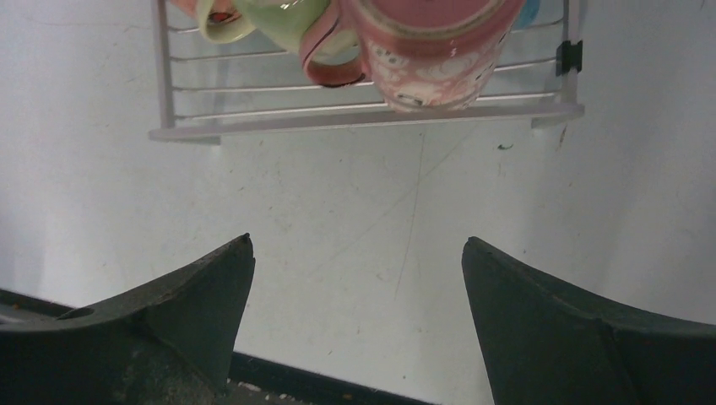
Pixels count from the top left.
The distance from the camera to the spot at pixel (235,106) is 34.7 centimeters.
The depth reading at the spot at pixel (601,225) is 30.5 centimeters.
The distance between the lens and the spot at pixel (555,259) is 31.5 centimeters.
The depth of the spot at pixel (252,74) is 34.0 centimeters.
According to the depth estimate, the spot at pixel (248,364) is 38.5 centimeters from the camera.
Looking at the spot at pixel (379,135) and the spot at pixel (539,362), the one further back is the spot at pixel (379,135).
